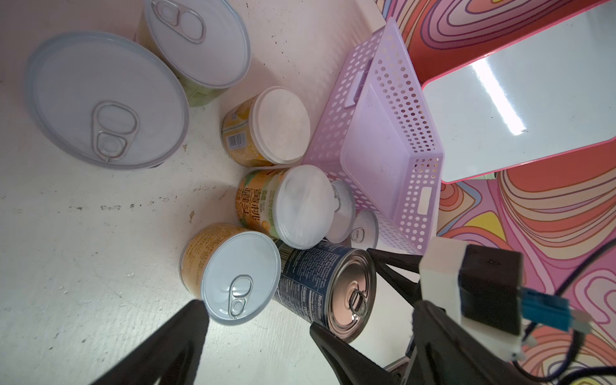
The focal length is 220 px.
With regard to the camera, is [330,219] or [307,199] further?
[330,219]

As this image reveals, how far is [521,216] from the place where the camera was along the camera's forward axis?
2.134ft

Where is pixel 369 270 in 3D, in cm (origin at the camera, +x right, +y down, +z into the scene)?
(6.9, 8.1, 24.4)

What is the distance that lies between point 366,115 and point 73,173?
411 mm

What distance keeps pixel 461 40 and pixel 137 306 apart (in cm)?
75.5

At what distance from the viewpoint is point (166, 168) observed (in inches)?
7.85

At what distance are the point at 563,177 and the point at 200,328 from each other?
0.922 m

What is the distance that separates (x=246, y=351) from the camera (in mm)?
261

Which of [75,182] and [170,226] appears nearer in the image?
[75,182]

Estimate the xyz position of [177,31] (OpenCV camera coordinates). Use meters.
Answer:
(-0.091, -0.105, 0.151)

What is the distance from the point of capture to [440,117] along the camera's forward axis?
1.669 ft

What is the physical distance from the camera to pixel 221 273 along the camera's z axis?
17.8 centimetres

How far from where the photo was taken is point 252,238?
0.641ft

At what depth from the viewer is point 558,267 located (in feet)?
1.902

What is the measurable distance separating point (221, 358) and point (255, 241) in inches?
5.64

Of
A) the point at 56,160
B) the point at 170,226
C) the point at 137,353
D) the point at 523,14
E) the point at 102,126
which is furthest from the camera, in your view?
the point at 523,14

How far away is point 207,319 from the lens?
0.099 meters

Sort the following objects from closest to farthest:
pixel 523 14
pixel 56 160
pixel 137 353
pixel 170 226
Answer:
pixel 137 353 → pixel 56 160 → pixel 170 226 → pixel 523 14

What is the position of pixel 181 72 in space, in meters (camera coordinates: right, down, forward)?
(-0.088, -0.079, 0.152)

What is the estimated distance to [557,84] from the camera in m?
0.426

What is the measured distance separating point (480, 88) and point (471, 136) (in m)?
0.103

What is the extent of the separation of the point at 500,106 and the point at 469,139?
0.082 metres

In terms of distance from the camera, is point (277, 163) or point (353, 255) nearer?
point (277, 163)
